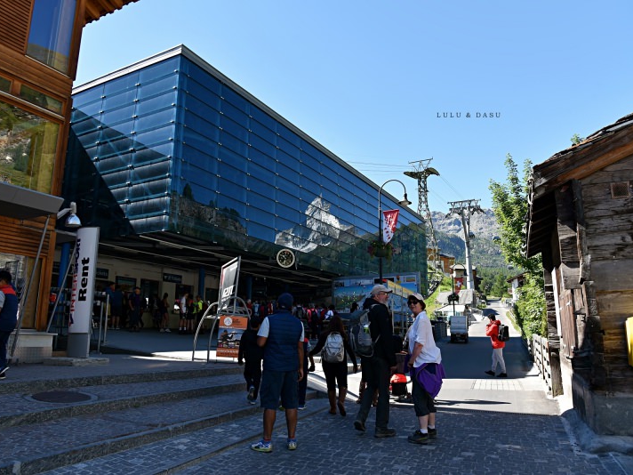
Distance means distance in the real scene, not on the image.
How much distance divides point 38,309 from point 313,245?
2367cm

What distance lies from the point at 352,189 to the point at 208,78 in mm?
19087

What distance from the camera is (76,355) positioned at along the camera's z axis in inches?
372

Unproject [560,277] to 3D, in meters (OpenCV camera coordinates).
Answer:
(4.46, 0.74, 8.12)

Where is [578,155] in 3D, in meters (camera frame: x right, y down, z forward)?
(3.44, -1.08, 5.85)

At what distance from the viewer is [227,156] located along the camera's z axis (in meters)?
24.5

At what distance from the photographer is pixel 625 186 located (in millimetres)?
5818

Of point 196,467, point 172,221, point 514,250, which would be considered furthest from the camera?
point 172,221

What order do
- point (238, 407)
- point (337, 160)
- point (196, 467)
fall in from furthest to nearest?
point (337, 160) > point (238, 407) > point (196, 467)

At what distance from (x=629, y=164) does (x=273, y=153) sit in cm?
2446

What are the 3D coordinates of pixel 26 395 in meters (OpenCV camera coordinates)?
(-3.98, 2.17, 6.05)

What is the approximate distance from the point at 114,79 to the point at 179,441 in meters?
23.1

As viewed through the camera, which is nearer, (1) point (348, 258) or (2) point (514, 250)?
(2) point (514, 250)

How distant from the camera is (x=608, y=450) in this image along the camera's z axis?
5.05m

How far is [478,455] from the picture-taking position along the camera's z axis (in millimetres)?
5137

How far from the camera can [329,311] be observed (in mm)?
21942

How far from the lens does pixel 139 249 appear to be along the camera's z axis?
76.2ft

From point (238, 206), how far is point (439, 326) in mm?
15054

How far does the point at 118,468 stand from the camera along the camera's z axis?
4.30 metres

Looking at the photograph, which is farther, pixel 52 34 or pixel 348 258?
pixel 348 258

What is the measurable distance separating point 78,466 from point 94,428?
3.26 feet

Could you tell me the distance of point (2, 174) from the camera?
9.40m

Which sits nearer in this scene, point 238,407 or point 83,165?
point 238,407
